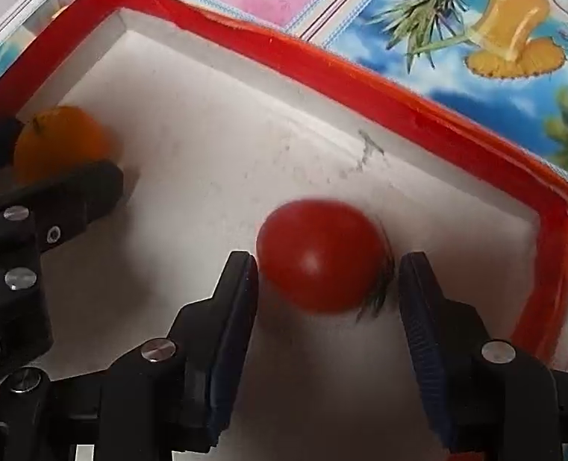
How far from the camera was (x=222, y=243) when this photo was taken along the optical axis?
0.145m

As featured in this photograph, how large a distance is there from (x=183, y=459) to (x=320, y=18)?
0.173 metres

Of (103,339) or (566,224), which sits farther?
(103,339)

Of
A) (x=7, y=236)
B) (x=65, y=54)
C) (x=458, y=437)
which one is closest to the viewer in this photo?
(x=458, y=437)

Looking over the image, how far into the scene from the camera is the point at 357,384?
125 millimetres

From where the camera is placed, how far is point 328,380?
12.7cm

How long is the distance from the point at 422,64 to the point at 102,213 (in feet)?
0.421

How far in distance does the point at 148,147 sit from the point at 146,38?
5.6 centimetres

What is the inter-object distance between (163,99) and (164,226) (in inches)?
2.08

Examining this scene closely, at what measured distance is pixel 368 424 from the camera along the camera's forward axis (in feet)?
0.396

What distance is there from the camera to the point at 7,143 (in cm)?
15.1

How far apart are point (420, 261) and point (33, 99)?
0.530ft

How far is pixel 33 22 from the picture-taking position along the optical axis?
19.1 centimetres

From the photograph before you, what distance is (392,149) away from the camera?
0.473ft

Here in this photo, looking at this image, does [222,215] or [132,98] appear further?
[132,98]

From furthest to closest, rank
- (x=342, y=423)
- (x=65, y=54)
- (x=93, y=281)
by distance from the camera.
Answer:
1. (x=65, y=54)
2. (x=93, y=281)
3. (x=342, y=423)

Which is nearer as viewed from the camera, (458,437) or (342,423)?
(458,437)

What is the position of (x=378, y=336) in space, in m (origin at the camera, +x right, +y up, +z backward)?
(0.027, -0.031, -0.129)

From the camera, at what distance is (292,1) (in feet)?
0.600

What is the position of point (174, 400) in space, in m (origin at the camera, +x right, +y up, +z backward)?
(-0.020, -0.031, -0.078)

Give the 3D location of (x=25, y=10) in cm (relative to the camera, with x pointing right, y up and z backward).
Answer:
(-14.0, 10.7, -19.3)

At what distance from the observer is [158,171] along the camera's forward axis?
158 millimetres

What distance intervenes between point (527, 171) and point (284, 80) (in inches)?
3.35
